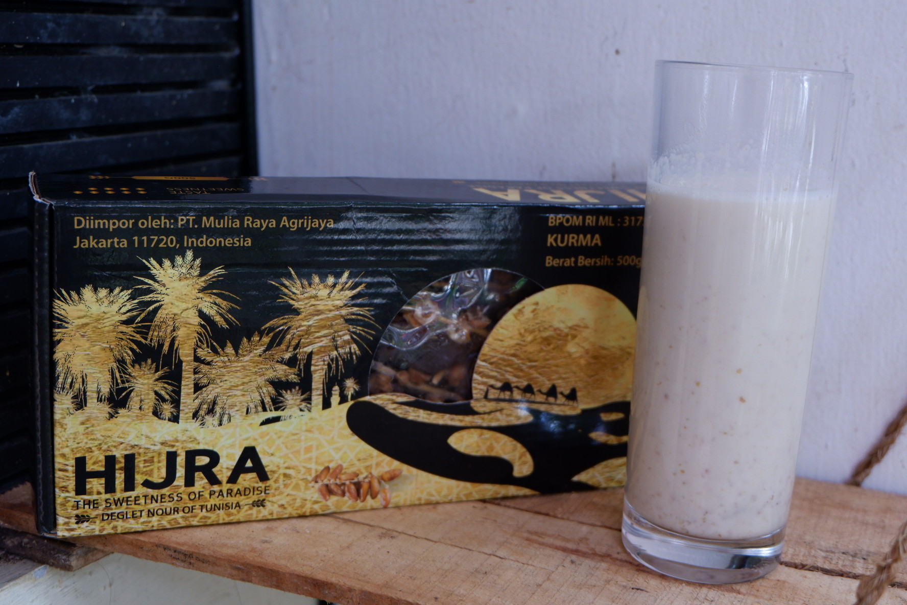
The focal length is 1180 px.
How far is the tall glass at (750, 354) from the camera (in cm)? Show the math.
Edge pixels: (756, 68), (707, 584)
Real size ≈ 16.1 cm
Size in pixels = sqrt((756 - 707)^2 + (584 - 68)^2) = 518 px
Distance from the camera = focal length * real size / size in pixels = 1180 * 16.1 / 518 = 36.7 cm
